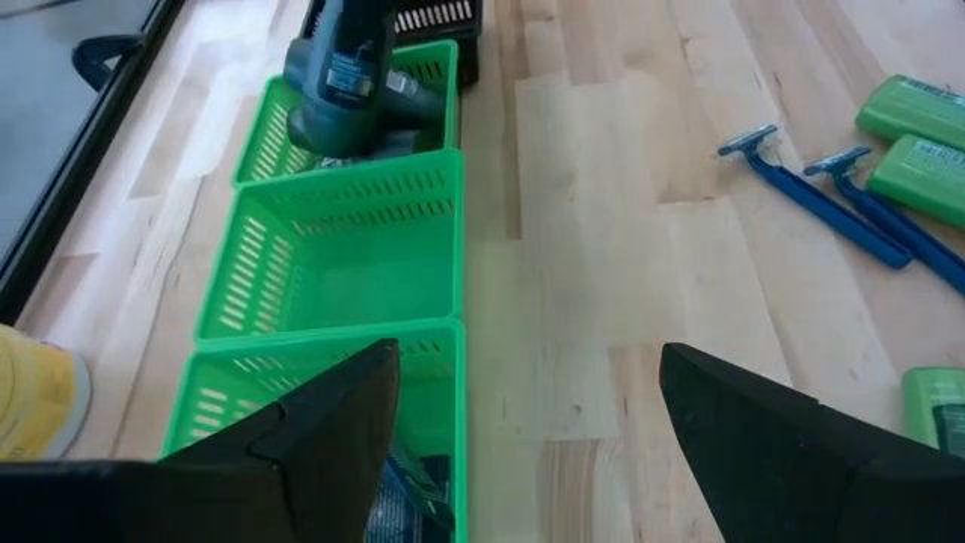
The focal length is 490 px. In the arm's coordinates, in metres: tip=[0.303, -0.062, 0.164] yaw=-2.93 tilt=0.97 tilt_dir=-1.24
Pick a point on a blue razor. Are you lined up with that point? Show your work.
Blue razor: pixel (879, 246)
Going straight down, the gripper lands at: (564, 499)
Offset right in the image ≈ 0.180 m
Offset up in the image ≈ 0.115 m
Image right, in the arm's axes = (cos(yaw), sin(yaw)) = (cos(-2.93), sin(-2.93)) = (-0.978, -0.210)
Image up, in the arm's axes = (-sin(yaw), cos(yaw)) = (0.210, -0.978)
Move = offset right × image right + offset up × image up = 0.180 × (-0.978, -0.210) + 0.115 × (0.210, -0.978) = (-0.152, -0.150) m
Target = tip + move = (0.303, -0.062) + (-0.152, -0.150) = (0.151, -0.212) m
Length of the move = √((-0.152)² + (-0.150)²) = 0.214 m
Lined up (within 0.02 m)? 0.214 ≥ 0.02, so no
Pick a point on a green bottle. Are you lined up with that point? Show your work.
Green bottle: pixel (909, 107)
Going straight down, the gripper lands at: (564, 499)
Offset right in the image ≈ 0.218 m
Offset up in the image ≈ 0.192 m
Image right, in the arm's axes = (cos(yaw), sin(yaw)) = (cos(-2.93), sin(-2.93)) = (-0.978, -0.210)
Image up, in the arm's axes = (-sin(yaw), cos(yaw)) = (0.210, -0.978)
Move = offset right × image right + offset up × image up = 0.218 × (-0.978, -0.210) + 0.192 × (0.210, -0.978) = (-0.173, -0.234) m
Target = tip + move = (0.303, -0.062) + (-0.173, -0.234) = (0.130, -0.296) m
Length of the move = √((-0.173)² + (-0.234)²) = 0.291 m
Lined up (within 0.02 m)? 0.291 ≥ 0.02, so no
